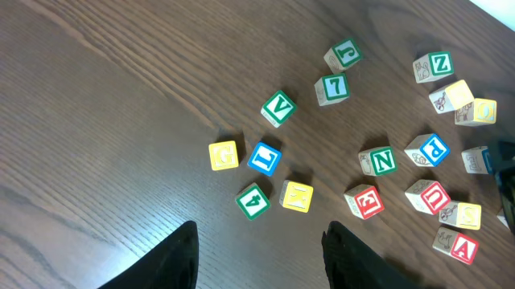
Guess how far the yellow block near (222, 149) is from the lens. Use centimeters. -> 29.5 cm
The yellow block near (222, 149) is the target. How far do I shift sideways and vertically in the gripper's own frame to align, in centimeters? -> 4.1 cm to the left / 6.2 cm down
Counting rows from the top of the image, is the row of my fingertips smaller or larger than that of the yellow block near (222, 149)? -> larger
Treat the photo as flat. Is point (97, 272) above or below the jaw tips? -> below
